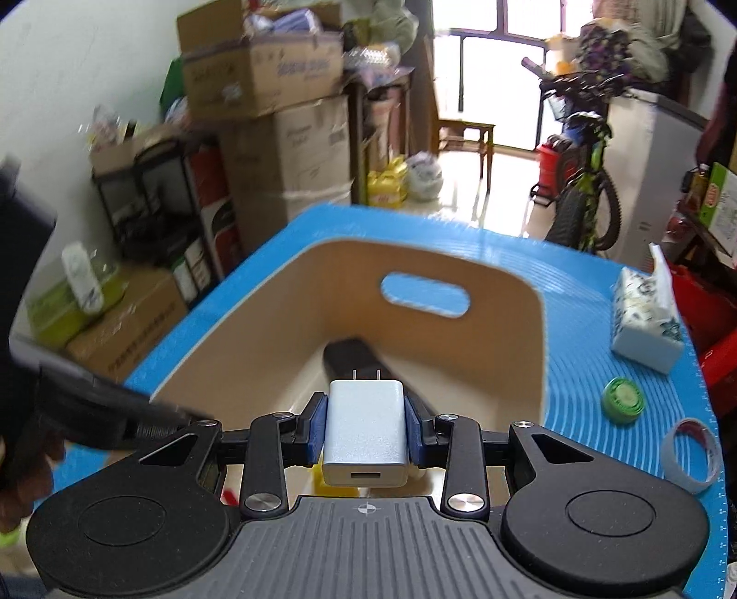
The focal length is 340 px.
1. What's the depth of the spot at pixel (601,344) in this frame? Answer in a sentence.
The distance from the camera to the spot at pixel (601,344) is 349 millimeters.
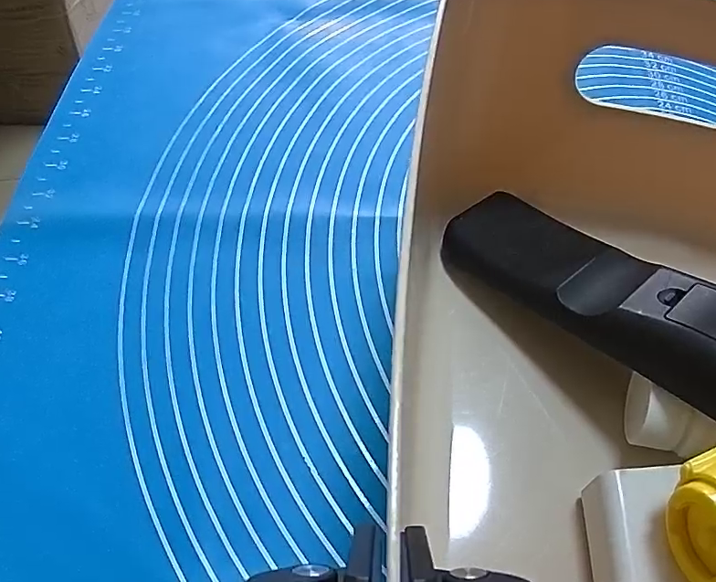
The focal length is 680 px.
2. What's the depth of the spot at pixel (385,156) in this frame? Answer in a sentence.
The distance from the camera to the spot at pixel (385,156) is 325 millimeters.
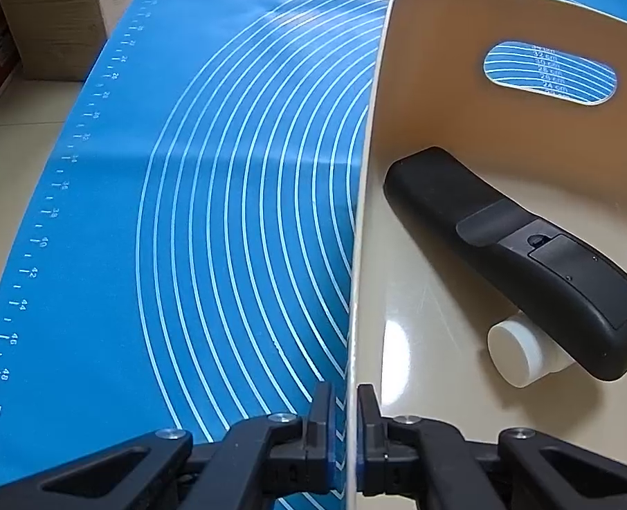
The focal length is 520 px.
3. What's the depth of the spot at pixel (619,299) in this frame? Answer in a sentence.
The distance from the camera to the spot at pixel (619,299) is 196 millimeters.
